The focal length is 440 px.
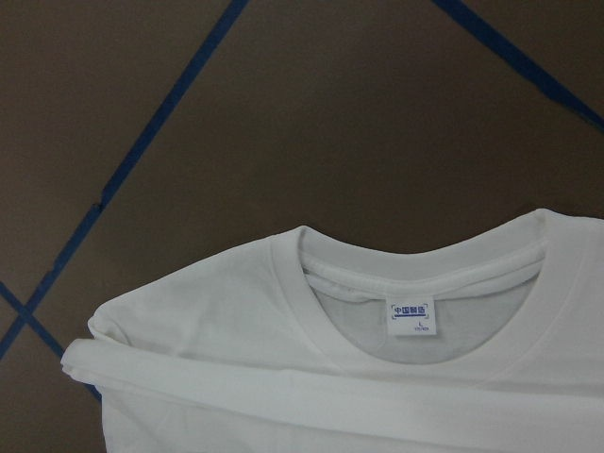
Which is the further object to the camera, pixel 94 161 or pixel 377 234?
pixel 94 161

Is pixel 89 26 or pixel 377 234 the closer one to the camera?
pixel 377 234

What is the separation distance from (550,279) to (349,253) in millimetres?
121

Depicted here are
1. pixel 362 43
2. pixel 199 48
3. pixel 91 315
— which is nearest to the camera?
pixel 362 43

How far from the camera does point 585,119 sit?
248 millimetres

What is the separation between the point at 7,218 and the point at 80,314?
10.5 cm

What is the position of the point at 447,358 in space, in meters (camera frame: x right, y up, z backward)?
(0.093, -0.086, -0.281)

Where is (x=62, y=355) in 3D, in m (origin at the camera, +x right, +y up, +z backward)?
(-0.205, -0.111, -0.371)

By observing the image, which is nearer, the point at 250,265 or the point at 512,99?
the point at 512,99

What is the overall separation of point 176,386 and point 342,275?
0.517ft

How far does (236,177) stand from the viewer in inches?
12.11

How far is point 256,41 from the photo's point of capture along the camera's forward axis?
29.3 centimetres

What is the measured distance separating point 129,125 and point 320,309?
19.4 cm

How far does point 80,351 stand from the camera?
0.35m

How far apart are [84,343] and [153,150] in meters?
0.17

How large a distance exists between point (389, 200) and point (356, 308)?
0.07 metres

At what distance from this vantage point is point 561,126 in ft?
0.83

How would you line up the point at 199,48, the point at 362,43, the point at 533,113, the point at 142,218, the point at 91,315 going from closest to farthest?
1. the point at 533,113
2. the point at 362,43
3. the point at 199,48
4. the point at 142,218
5. the point at 91,315

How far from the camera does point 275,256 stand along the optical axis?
299mm

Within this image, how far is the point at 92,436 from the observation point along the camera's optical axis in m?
0.37

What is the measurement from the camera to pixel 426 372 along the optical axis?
285mm

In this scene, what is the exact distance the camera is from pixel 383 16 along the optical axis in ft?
0.89

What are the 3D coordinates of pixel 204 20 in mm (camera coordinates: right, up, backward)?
(-68, 141, -301)
